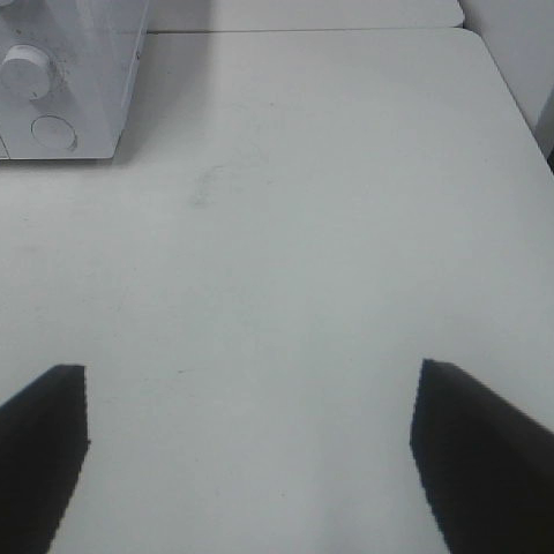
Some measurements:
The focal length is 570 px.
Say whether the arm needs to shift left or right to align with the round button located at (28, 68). My answer: left.
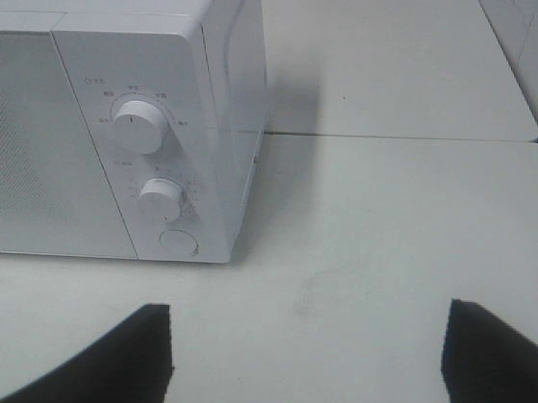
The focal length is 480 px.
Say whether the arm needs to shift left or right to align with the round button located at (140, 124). My answer: left.
